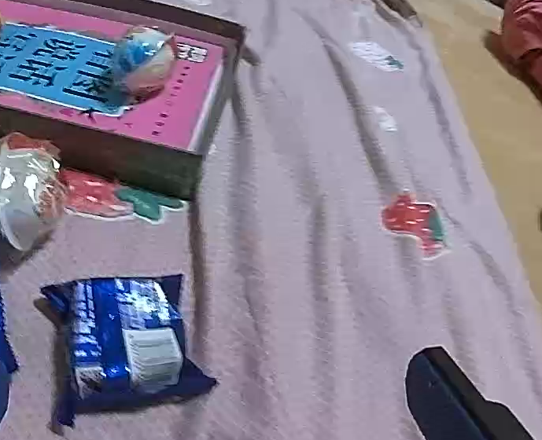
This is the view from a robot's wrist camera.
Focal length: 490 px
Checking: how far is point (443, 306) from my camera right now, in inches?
12 inches
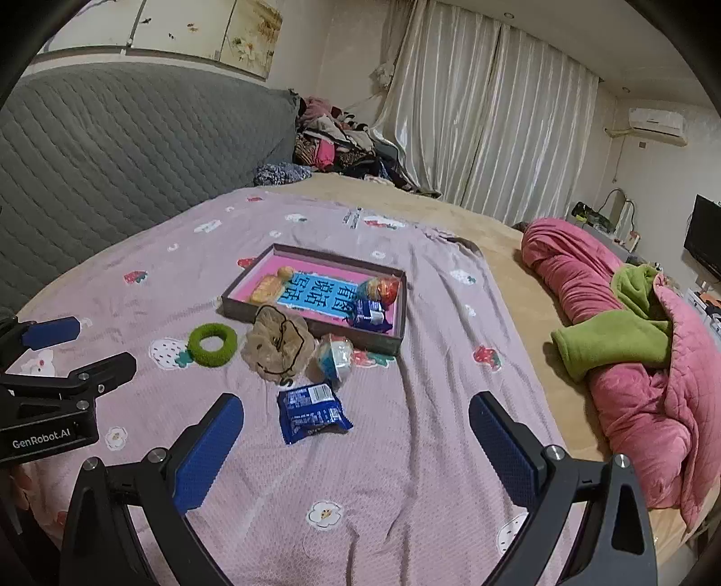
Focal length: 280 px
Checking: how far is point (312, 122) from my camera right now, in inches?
64 inches
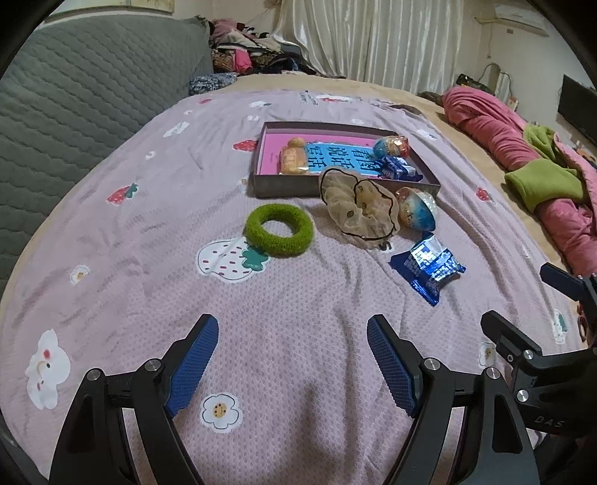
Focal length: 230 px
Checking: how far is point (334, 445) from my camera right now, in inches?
5 inches
